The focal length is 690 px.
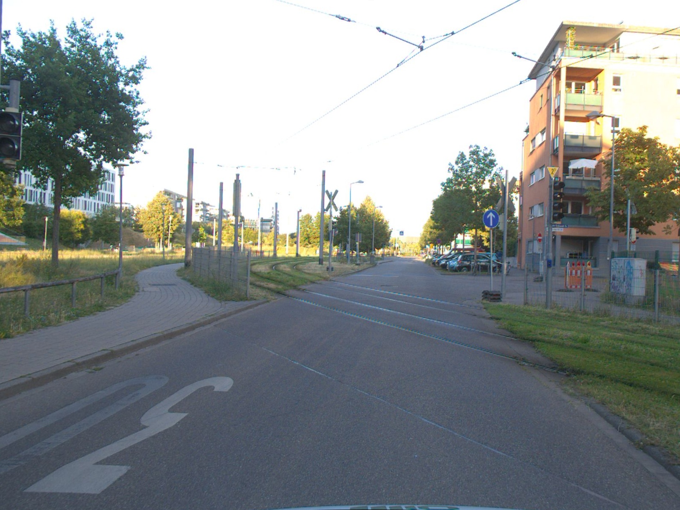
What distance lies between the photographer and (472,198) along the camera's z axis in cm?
5095

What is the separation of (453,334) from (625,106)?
4119 cm

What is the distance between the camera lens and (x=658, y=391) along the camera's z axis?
24.1ft

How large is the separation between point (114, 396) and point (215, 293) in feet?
44.2

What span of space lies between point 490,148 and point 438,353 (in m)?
42.2

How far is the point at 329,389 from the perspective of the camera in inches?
299

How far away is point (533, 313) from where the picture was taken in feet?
55.7

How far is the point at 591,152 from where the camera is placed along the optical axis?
160 ft

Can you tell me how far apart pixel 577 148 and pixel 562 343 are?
39448 mm

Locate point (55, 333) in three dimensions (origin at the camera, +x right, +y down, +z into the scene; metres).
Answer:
(-4.48, 1.18, 11.02)

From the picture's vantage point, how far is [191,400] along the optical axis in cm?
713

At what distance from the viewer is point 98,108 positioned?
31068mm

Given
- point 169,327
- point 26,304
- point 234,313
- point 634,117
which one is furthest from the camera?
point 634,117

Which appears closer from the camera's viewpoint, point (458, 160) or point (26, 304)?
point (26, 304)

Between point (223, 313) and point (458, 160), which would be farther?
point (458, 160)

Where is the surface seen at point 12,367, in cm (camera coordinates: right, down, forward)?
(-379, 124, 814)

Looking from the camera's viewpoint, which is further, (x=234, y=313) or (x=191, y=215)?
(x=191, y=215)

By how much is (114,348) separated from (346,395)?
4071 mm

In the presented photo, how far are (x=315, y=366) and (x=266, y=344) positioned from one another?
2.36m

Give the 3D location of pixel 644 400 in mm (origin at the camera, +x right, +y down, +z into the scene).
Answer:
(3056, 1392, 6769)

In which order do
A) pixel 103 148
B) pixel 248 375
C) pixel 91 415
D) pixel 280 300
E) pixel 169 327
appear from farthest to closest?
pixel 103 148, pixel 280 300, pixel 169 327, pixel 248 375, pixel 91 415

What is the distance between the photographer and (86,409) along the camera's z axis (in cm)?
667

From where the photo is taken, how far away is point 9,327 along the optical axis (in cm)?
1119
